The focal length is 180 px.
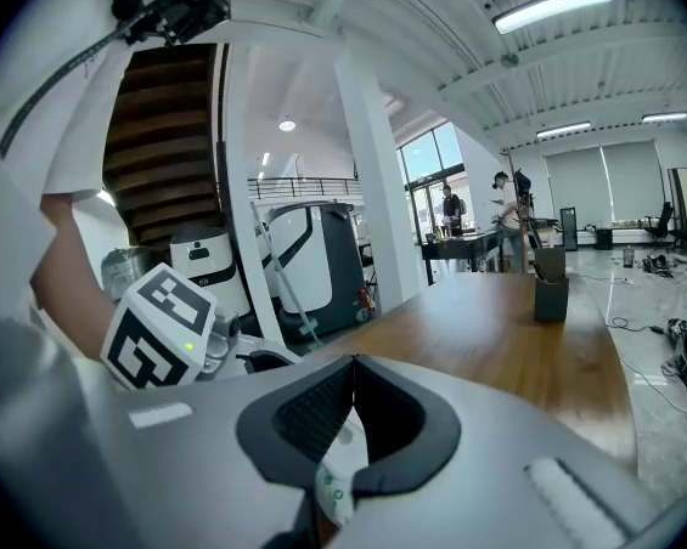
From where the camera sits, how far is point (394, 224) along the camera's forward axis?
3.640 feet

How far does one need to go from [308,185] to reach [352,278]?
19.711ft

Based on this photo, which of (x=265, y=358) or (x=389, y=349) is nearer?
(x=265, y=358)

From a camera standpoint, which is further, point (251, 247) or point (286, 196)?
point (286, 196)

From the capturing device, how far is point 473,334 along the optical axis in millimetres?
350

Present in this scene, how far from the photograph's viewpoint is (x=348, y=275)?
4.766ft

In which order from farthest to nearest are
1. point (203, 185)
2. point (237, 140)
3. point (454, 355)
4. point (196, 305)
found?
point (203, 185) → point (237, 140) → point (454, 355) → point (196, 305)

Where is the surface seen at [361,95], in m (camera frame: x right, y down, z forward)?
(0.107, -1.249, 0.948)

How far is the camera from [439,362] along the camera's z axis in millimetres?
304

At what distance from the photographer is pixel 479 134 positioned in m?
2.506

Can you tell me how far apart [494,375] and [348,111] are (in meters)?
1.680

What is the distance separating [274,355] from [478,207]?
6.439m

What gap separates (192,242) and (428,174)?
281.45 inches

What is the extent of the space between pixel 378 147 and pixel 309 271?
0.986 m

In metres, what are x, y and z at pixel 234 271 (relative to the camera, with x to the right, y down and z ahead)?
(-0.949, -0.019, 1.474)

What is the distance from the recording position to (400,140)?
237.91 inches

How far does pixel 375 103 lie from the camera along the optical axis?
0.998 meters

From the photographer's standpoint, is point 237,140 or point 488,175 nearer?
point 237,140

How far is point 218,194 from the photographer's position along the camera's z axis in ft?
6.596

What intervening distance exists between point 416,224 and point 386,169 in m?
6.235

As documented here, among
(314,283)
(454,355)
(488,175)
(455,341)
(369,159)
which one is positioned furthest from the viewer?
(488,175)

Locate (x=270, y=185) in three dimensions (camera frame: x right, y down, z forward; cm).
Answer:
(-264.5, -316.0, 593.0)

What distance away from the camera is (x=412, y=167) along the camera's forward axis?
6190mm
